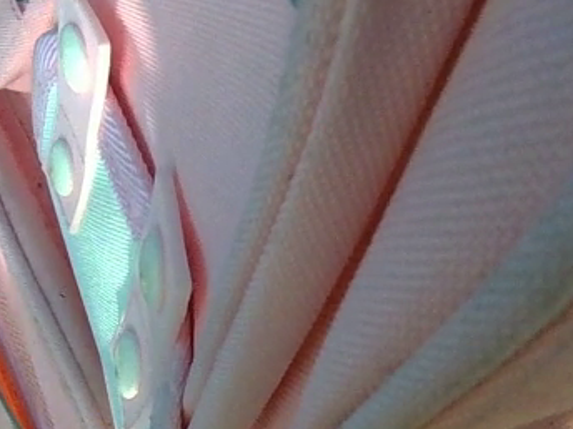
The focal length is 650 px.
farther from viewpoint point <297, 271> vs point <234, 49>:
Point <234, 49>.
nearest to cam (point <125, 60>|point <412, 67>):
Point <412, 67>.
depth gap point <219, 132> vs point <432, 391>:
54 millimeters.
point <457, 37> depth estimate:
65 millimeters.
